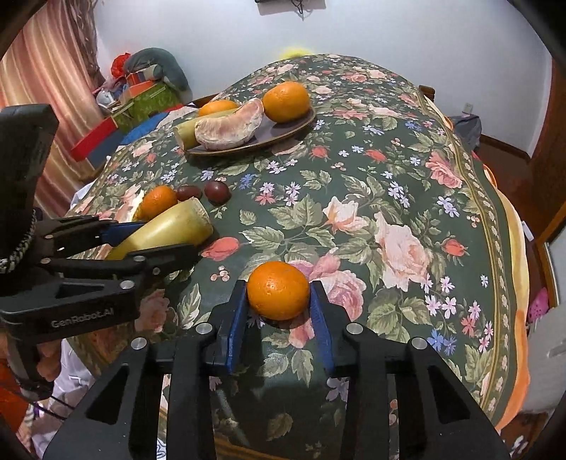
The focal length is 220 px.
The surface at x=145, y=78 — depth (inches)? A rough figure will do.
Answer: 44in
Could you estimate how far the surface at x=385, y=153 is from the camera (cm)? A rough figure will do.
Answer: 21cm
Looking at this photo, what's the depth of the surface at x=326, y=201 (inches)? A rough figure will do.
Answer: 7in
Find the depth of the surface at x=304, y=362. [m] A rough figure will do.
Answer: 0.10m
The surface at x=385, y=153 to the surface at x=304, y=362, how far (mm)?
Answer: 219mm
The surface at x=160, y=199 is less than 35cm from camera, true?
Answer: Yes
